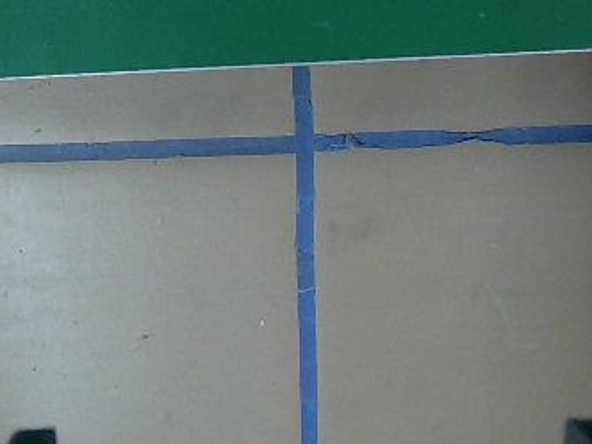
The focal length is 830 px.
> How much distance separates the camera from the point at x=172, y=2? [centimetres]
36.4cm
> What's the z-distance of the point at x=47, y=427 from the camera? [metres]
0.490m
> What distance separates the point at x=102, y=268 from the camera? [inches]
18.4in
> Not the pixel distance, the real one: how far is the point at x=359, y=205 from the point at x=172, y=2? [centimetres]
16.4cm
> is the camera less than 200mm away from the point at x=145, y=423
No
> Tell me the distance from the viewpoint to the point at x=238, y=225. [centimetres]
46.7cm
